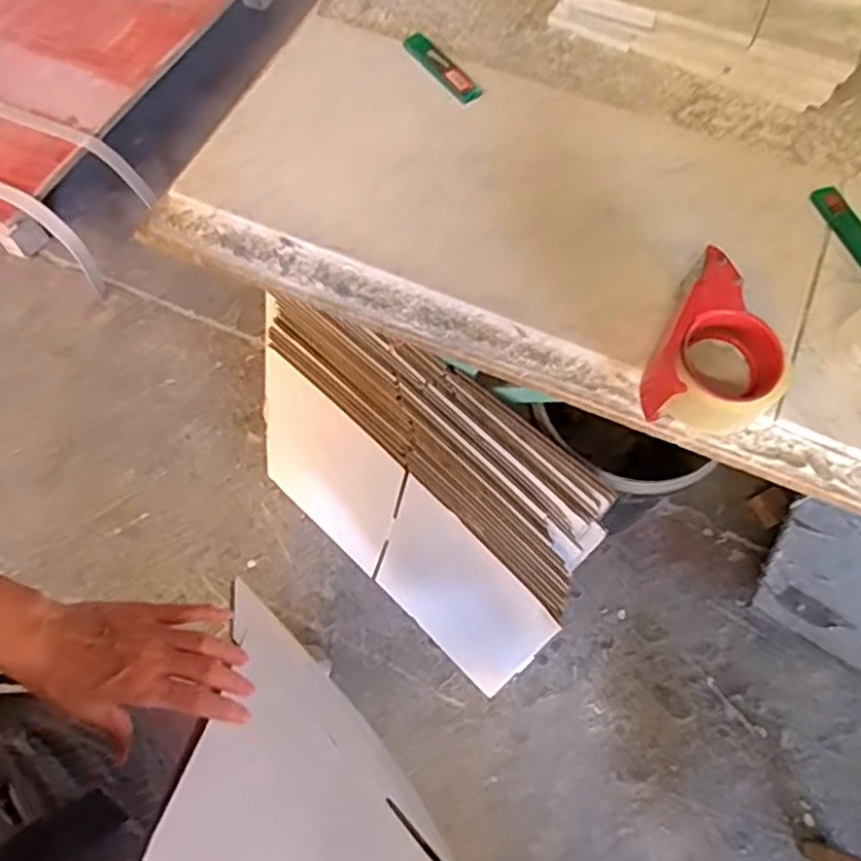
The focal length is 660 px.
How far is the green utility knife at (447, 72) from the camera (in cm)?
73.1
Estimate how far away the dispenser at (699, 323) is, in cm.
54.7
